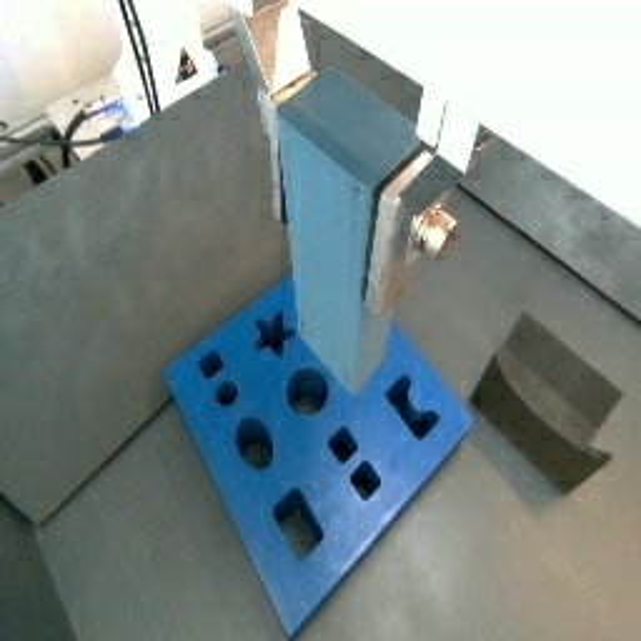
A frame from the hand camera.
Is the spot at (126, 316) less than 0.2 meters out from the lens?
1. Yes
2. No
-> 2. No
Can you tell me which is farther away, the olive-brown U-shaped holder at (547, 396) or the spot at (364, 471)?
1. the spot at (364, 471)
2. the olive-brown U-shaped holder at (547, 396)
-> 2. the olive-brown U-shaped holder at (547, 396)
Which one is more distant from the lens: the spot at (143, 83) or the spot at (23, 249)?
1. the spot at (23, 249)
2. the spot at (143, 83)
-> 2. the spot at (143, 83)
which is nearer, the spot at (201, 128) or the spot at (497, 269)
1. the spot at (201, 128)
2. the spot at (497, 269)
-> 1. the spot at (201, 128)
